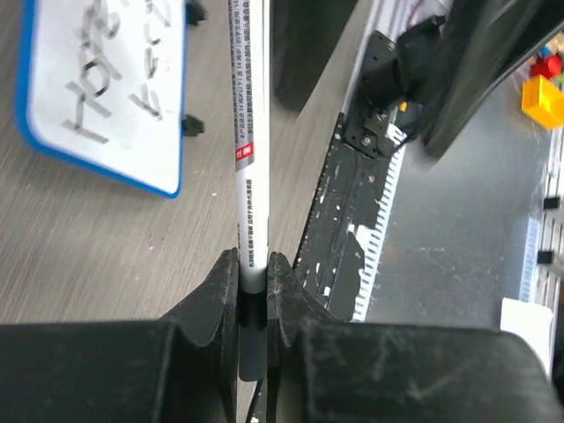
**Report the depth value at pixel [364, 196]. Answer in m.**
0.558 metres

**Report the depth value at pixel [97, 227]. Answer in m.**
0.376 metres

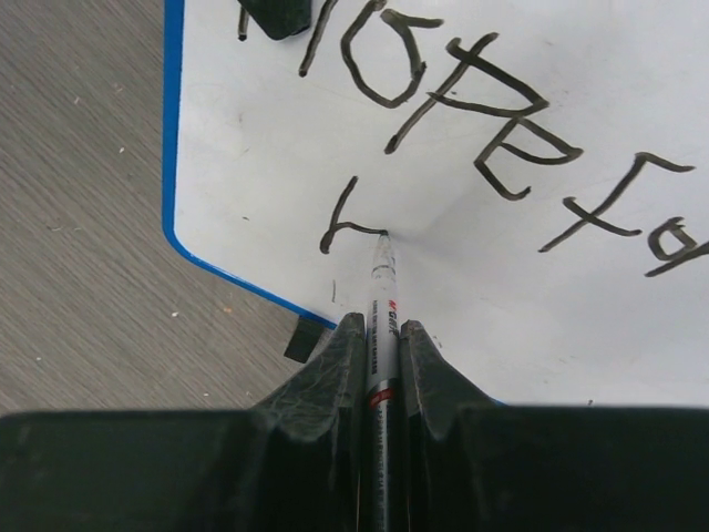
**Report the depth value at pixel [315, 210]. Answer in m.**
0.196 metres

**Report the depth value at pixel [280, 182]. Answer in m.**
0.191 metres

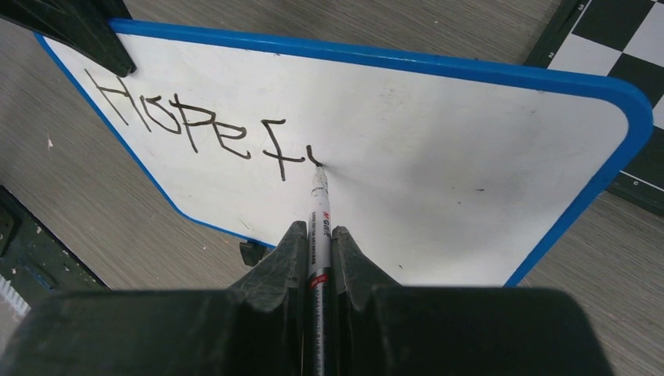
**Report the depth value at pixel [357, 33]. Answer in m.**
0.311 metres

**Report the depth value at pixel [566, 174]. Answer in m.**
0.135 metres

